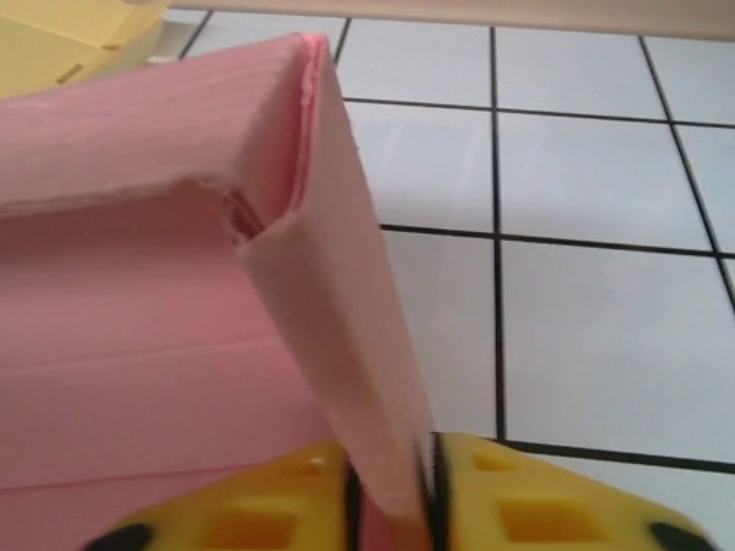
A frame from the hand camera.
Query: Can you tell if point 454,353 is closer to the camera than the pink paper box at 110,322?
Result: No.
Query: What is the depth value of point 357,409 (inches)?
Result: 2.7 in.
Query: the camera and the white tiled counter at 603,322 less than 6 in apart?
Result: No.
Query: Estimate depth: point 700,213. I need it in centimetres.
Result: 27.1 cm.
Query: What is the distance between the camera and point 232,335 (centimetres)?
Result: 13.6 cm.
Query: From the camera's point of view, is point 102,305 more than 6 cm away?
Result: Yes.
